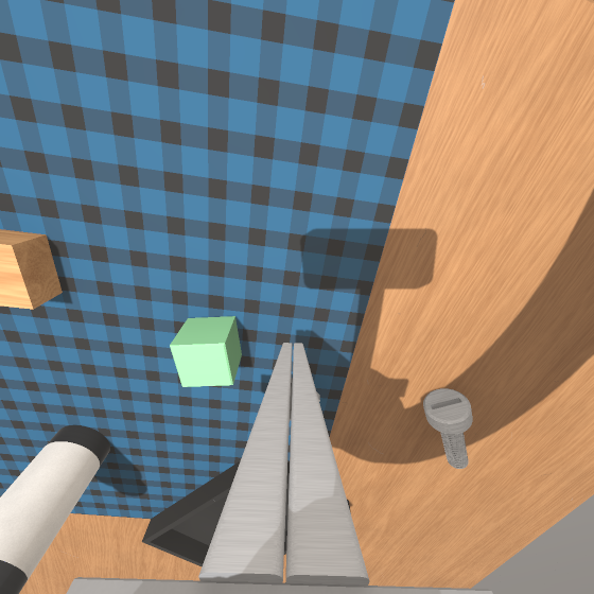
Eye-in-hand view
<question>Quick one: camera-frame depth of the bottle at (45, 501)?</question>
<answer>Roughly 7.3 inches</answer>
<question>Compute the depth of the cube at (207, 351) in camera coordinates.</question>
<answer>Roughly 6.2 inches</answer>
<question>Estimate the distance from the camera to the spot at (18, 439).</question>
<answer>Roughly 9.3 inches</answer>
